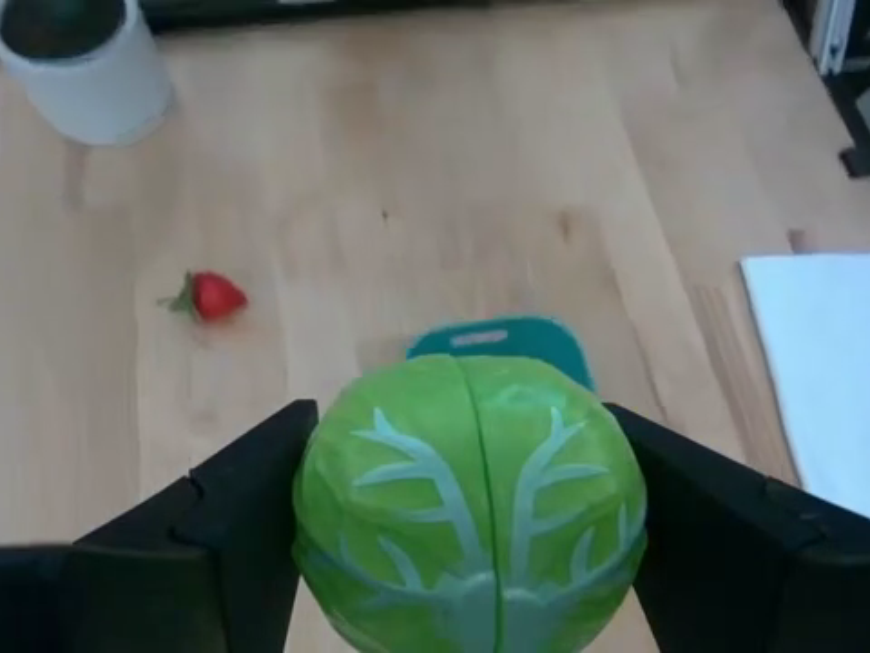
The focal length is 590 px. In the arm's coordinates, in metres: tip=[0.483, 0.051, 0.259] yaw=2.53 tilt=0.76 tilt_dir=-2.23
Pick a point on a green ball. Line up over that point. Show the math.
Green ball: at (472, 499)
Where the gripper would land: (465, 434)
Error right in the image ~ -0.004 m
Error up in the image ~ -0.016 m
Image right, in the arm's axes = (cos(yaw), sin(yaw)) = (cos(2.53), sin(2.53)) = (-0.819, 0.574)
Image up, in the arm's axes = (-sin(yaw), cos(yaw)) = (-0.574, -0.819)
Move = error right * image right + error up * image up = -0.004 * (-0.819, 0.574) + (-0.016) * (-0.574, -0.819) = (0.012, 0.011) m
Target = tip + move = (0.483, 0.051) + (0.012, 0.011) = (0.495, 0.062) m
Distance to move = sqrt(0.012**2 + 0.011**2) = 0.016 m
Lined up already (within 0.02 m)? 0.016 < 0.02, so yes
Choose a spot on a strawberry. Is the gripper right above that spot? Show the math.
Strawberry: at (211, 298)
Where the gripper would land: (465, 434)
Error right in the image ~ -0.126 m
Error up in the image ~ 0.141 m
Image right, in the arm's axes = (cos(yaw), sin(yaw)) = (cos(2.53), sin(2.53)) = (-0.819, 0.574)
Image up, in the arm's axes = (-sin(yaw), cos(yaw)) = (-0.574, -0.819)
Move = error right * image right + error up * image up = -0.126 * (-0.819, 0.574) + 0.141 * (-0.574, -0.819) = (0.022, -0.188) m
Target = tip + move = (0.483, 0.051) + (0.022, -0.188) = (0.505, -0.137) m
Distance to move = sqrt(0.022**2 + (-0.188)**2) = 0.189 m
Lined up (within 0.02 m)? 0.189 >= 0.02, so no
